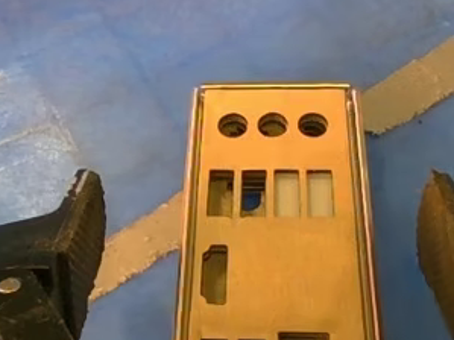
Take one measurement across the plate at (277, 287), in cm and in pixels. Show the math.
Real span ~ 4.7 cm
Edges: (179, 283), (374, 283)
Span in pixels = 374 - 179 = 195 px
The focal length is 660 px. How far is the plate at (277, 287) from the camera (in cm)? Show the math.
Distance = focal length * real span / span in pixels = 660 * 4.7 / 195 = 15.9 cm
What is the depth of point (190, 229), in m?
0.171
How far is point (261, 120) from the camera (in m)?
0.192
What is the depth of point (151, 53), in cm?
22.9
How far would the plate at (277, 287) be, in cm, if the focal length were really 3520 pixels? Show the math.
Distance = focal length * real span / span in pixels = 3520 * 4.7 / 195 = 84.8 cm
